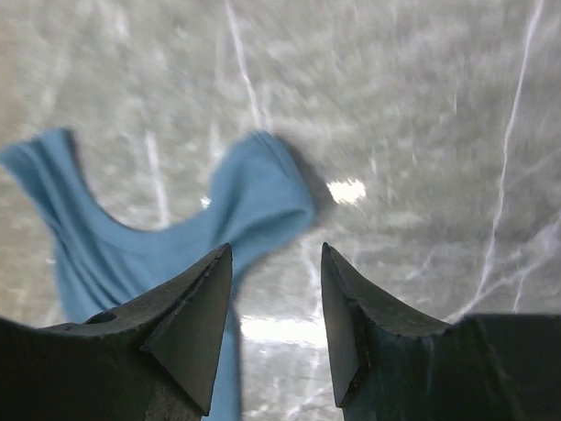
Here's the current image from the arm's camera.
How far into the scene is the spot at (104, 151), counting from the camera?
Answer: 32.1 cm.
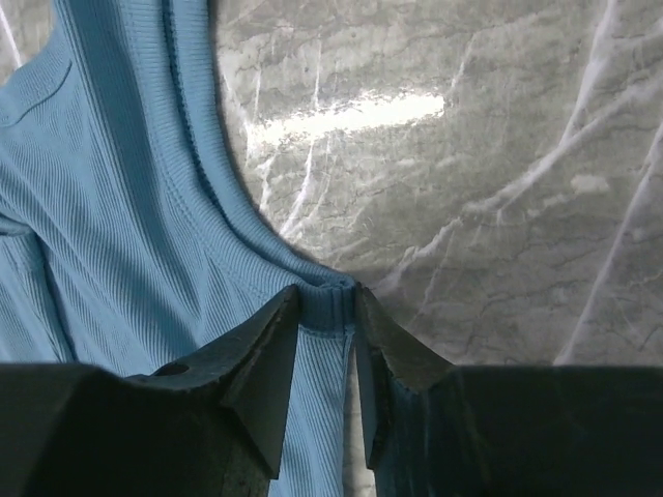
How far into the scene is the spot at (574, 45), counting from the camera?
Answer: 10.4 cm.
